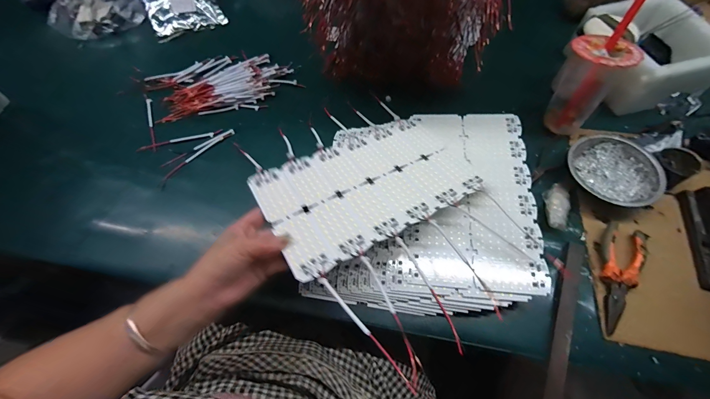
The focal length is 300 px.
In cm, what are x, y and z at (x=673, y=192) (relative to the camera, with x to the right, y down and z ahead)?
(49.8, -1.1, 46.7)

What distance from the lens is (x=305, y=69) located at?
0.61 m

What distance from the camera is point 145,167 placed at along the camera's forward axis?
51.4 cm

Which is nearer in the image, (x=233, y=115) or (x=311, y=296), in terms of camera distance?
(x=311, y=296)

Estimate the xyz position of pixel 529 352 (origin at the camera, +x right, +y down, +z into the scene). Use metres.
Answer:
(0.220, 0.193, 0.376)

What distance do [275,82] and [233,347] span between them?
0.48 m

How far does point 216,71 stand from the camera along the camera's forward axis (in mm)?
610

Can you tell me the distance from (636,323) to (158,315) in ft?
1.88

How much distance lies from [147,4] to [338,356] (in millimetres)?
841

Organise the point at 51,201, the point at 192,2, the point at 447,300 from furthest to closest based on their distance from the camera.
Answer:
the point at 192,2, the point at 51,201, the point at 447,300

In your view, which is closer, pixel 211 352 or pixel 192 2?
pixel 211 352

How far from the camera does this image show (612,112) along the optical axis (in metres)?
0.55

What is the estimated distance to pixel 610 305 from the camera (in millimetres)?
391

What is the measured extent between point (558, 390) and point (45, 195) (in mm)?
830

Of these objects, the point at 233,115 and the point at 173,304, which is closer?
the point at 173,304

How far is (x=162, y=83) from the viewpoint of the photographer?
599 mm

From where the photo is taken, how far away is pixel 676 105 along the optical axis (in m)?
0.46

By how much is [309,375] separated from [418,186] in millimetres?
289

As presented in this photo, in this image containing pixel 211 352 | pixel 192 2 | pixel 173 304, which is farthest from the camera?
pixel 192 2

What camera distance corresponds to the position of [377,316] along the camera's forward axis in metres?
0.40

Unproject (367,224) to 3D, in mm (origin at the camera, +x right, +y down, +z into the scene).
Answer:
(15, 32, 374)

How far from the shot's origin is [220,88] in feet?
1.89

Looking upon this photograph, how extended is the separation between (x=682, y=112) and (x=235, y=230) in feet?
2.20
